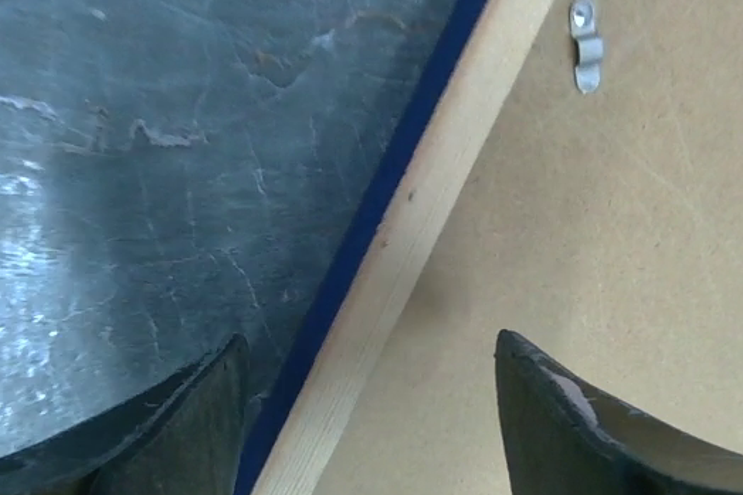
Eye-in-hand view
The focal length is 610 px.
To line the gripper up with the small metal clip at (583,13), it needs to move 0.05 m right.
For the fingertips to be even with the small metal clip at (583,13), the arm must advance 0.07 m.
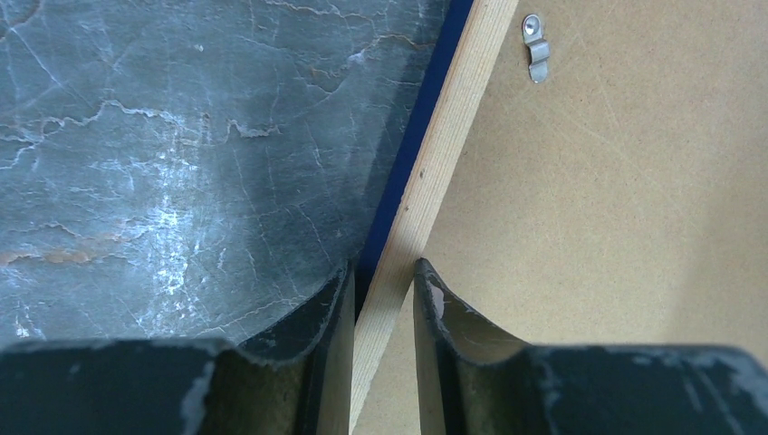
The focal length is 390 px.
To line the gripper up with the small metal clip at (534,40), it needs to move 0.05 m right.
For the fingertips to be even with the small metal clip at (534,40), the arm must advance 0.06 m.
